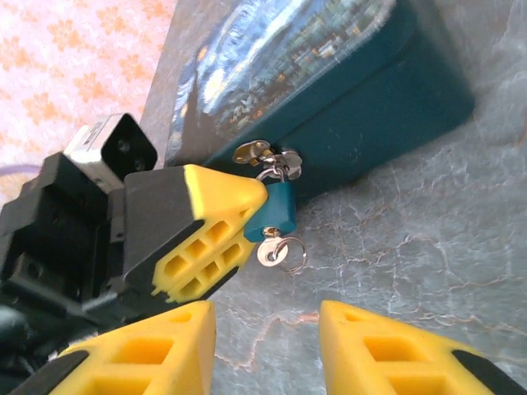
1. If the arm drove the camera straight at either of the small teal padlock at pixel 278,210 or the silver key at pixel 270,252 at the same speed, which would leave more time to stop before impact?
the silver key
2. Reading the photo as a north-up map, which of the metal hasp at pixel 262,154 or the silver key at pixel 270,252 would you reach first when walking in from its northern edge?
the metal hasp
